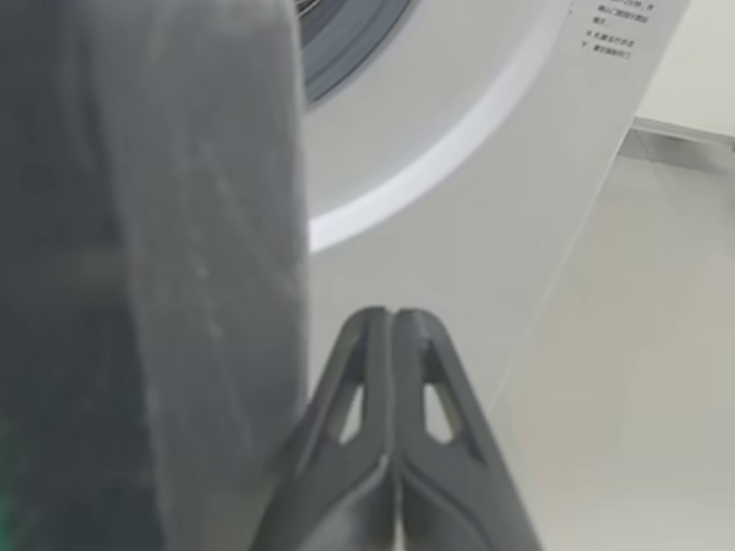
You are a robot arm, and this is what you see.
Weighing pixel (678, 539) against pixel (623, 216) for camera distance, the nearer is pixel (678, 539).
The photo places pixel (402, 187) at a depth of 19.0 inches.
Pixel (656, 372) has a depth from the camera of 36.4 inches.
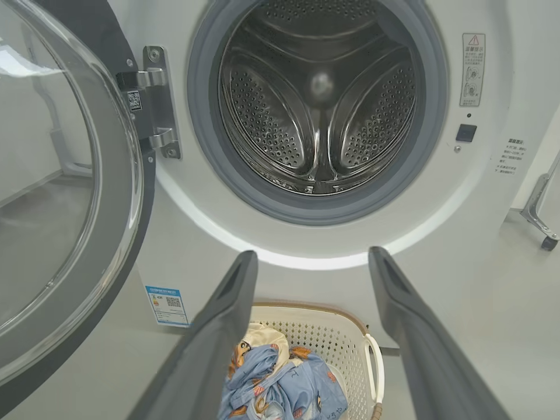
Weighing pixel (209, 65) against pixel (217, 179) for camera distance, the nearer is pixel (209, 65).
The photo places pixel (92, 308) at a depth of 9.4 inches.
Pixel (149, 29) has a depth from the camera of 14.1 inches.
